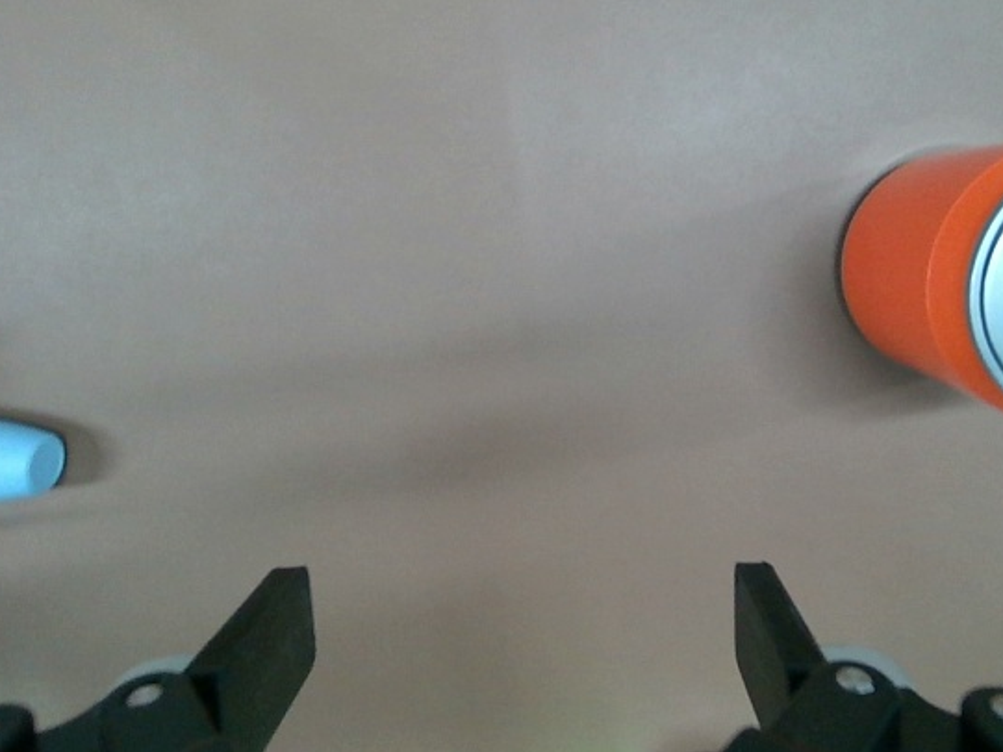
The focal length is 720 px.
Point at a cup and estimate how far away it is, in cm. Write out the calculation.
Position in the image: (12, 460)
Opposite edges: (21, 421), (21, 499)
Span in pixels = 499 - 421 = 78 px
True span: about 6.9 cm
Depth = focal length * true span / span in pixels = 720 * 6.9 / 78 = 63.7 cm
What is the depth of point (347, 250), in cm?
62.9
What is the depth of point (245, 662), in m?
0.120
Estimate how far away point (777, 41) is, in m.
0.583
